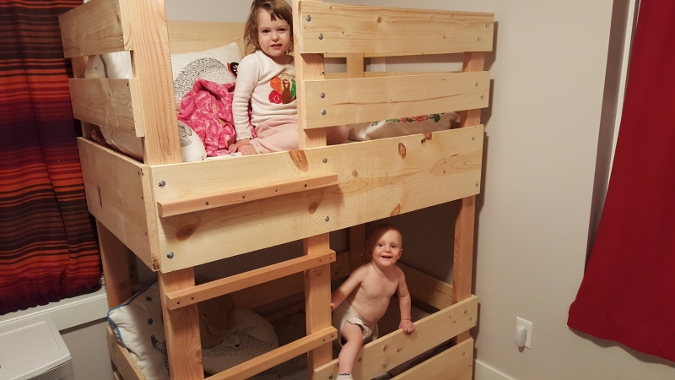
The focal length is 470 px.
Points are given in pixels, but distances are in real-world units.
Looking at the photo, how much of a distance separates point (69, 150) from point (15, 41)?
0.36 m

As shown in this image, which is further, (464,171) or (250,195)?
(464,171)

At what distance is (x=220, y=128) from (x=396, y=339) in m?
0.86

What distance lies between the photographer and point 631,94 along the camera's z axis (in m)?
1.31

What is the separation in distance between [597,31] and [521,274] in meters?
0.82

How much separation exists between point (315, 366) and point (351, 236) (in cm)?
101

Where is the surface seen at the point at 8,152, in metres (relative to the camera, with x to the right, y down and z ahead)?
(-1.02, -0.12, 1.47)

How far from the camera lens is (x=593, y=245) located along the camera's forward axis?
1.49 m

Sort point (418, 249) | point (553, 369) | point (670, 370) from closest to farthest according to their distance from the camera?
point (670, 370), point (553, 369), point (418, 249)

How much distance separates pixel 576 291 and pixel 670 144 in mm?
537

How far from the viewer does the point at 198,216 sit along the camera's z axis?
1.04 m

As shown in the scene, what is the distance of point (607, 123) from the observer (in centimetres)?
143

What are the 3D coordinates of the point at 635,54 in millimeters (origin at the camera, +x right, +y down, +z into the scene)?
(811, -368, 1289)

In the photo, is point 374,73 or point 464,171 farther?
point 374,73

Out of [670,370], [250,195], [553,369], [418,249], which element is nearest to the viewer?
[250,195]

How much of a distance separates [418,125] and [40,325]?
134cm

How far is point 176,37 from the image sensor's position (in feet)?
5.70

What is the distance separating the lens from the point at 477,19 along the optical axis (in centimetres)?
148

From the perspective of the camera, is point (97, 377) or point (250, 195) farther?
point (97, 377)

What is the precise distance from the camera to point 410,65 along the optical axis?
6.71ft

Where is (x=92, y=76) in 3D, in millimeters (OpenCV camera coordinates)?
(-688, -318, 1329)

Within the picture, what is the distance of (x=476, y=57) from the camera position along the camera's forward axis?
5.01 ft

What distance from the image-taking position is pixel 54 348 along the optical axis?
1340mm
